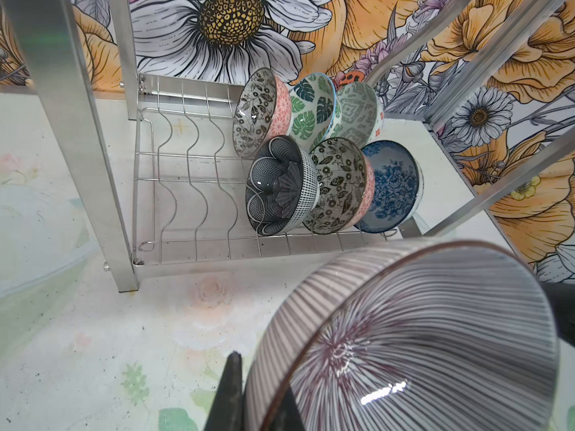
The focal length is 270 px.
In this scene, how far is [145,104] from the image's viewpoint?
0.399 meters

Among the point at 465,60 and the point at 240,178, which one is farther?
the point at 465,60

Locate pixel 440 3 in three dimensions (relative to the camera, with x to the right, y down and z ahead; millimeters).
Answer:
(269, -357, 524)

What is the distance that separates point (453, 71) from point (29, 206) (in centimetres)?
84.4

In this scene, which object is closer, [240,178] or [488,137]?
[240,178]

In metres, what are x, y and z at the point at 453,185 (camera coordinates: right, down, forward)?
(0.340, -0.060, 0.615)

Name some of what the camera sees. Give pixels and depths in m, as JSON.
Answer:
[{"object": "striped bowl", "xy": [412, 359], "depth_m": 0.132}, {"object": "wavy dividers", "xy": [195, 183], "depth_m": 0.387}]

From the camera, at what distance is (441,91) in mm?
717

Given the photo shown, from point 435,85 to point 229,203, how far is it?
599mm

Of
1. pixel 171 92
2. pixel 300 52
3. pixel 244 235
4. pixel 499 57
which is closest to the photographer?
pixel 244 235

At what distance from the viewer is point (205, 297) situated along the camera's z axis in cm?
31.2

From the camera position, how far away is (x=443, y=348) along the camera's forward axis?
0.415 ft

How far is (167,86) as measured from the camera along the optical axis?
1.315 ft

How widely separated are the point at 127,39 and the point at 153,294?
0.953 ft

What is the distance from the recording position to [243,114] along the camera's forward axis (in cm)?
42.7

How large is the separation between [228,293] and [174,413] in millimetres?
123

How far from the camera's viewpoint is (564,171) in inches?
22.53

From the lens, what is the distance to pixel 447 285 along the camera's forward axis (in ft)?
0.374
